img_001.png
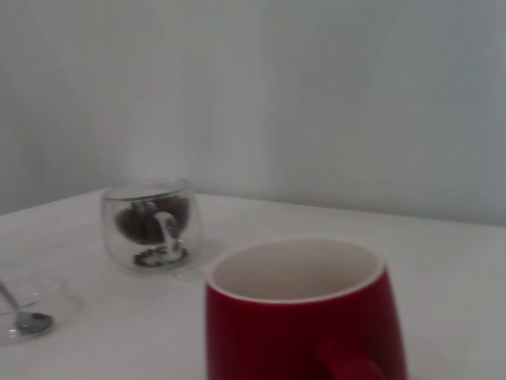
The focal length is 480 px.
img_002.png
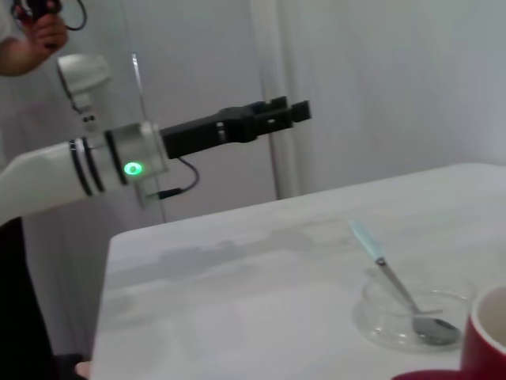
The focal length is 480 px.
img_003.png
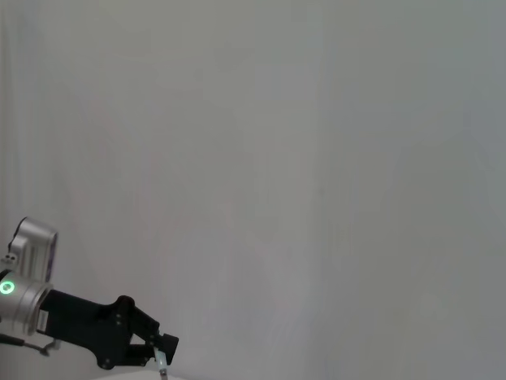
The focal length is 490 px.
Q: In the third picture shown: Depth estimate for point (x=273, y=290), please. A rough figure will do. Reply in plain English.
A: The camera is 74cm from point (x=273, y=290).
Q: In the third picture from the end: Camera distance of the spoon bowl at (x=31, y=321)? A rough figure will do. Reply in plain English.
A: Roughly 39cm from the viewpoint.
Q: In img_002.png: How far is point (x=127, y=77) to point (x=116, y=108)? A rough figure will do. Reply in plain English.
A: Close to 10cm.
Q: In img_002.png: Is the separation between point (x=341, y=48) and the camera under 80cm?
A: Nope
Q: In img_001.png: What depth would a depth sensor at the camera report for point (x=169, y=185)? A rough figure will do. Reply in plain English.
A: I'd say 51cm.
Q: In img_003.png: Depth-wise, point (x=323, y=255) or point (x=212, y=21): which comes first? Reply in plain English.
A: Point (x=323, y=255) is closer.
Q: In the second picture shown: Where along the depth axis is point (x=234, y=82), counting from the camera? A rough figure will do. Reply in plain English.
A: The camera is 161cm from point (x=234, y=82).
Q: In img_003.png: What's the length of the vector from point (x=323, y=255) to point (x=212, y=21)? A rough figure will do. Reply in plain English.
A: Roughly 44cm in a straight line.
